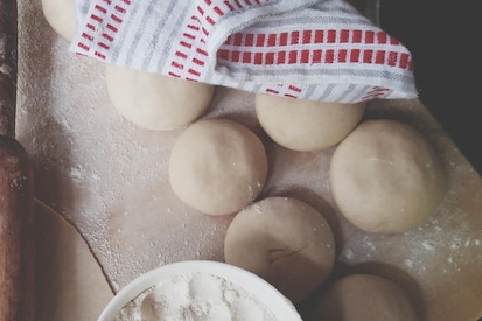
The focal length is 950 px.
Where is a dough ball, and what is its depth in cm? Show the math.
Position in the image: (386, 178)
Edges: (348, 135), (425, 220)
Apparent span = √((425 − 348)² + (220 − 135)²) = 115 px
Actual span ≈ 6.3 cm
Depth = focal length × actual span / apparent span = 950 × 6.3 / 115 = 52.0 cm
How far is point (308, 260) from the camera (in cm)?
52.3
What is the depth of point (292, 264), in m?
0.522
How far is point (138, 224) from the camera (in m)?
0.556
